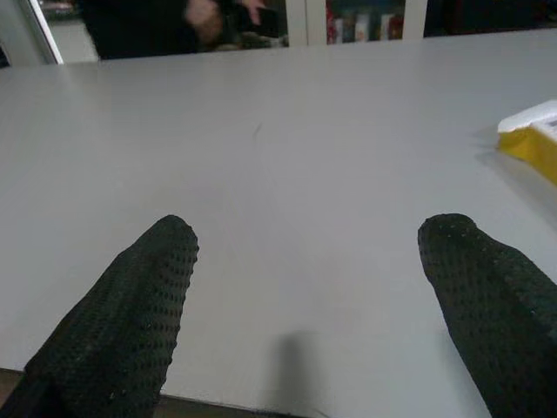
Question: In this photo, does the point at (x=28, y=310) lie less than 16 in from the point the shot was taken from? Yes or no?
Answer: Yes.

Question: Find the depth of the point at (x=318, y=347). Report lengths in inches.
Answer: That's 6.5 in.

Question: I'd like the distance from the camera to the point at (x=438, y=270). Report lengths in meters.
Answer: I'd say 0.091 m.

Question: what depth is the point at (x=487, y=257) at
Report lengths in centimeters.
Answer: Roughly 7.2 cm from the viewpoint.

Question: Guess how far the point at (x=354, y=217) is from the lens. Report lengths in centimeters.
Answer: Around 23.9 cm.

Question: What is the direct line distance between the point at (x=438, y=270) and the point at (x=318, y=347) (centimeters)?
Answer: Around 9.2 cm, point to point.

